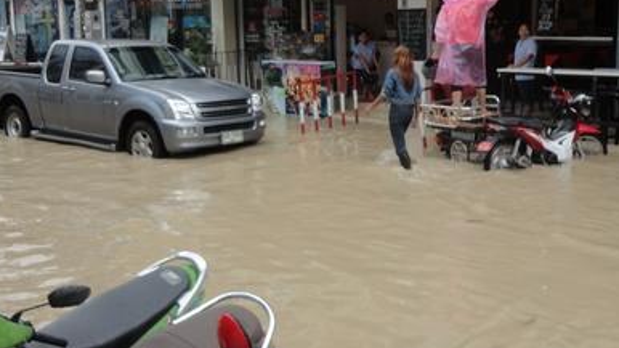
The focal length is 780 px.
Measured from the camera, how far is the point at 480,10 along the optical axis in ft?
34.4

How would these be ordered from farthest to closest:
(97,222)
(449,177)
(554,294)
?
1. (449,177)
2. (97,222)
3. (554,294)

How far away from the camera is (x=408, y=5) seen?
48.8ft

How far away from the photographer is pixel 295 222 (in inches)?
303

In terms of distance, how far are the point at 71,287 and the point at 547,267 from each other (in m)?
4.14

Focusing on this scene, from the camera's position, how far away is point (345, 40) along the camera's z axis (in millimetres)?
18018

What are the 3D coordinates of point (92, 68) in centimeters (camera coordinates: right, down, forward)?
(-326, -159, 1184)

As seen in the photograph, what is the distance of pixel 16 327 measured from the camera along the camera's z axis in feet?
8.34

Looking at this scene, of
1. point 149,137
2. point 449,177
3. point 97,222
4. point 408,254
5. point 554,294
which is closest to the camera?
point 554,294

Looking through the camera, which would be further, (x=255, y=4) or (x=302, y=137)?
(x=255, y=4)

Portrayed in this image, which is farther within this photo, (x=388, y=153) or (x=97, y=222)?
(x=388, y=153)

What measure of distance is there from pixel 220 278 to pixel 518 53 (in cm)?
874

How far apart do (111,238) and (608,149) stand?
7.08m

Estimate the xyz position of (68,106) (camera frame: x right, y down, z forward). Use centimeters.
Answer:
(-373, -105, 1222)

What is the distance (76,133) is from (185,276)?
29.9ft

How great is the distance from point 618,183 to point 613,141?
290cm

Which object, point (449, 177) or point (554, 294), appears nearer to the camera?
point (554, 294)

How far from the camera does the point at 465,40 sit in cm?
1069

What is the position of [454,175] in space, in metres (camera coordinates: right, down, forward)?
(1.78, 0.02, 9.56)

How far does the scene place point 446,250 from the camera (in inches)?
260

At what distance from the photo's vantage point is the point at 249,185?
940cm

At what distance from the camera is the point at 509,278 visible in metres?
5.91

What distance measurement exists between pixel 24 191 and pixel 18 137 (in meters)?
4.50
